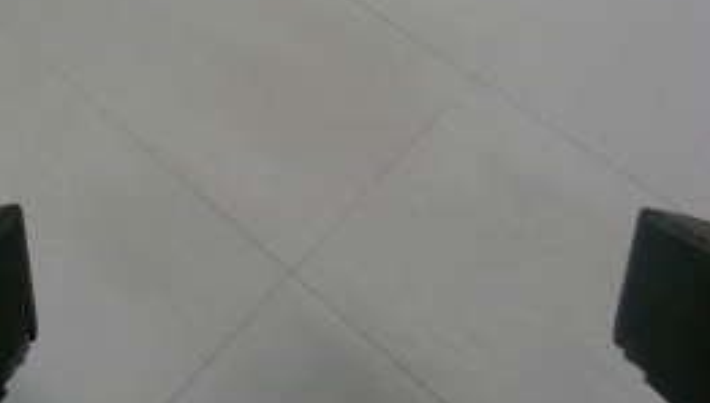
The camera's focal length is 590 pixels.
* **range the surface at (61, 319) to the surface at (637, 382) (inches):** 6.3
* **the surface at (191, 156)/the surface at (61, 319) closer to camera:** surface at (61, 319)
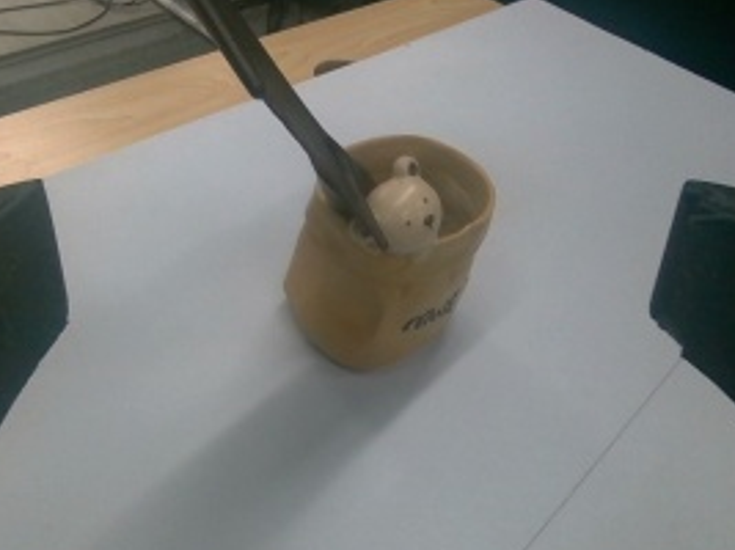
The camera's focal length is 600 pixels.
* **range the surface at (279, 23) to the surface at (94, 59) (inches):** 22.1
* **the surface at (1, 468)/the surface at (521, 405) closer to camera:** surface at (1, 468)
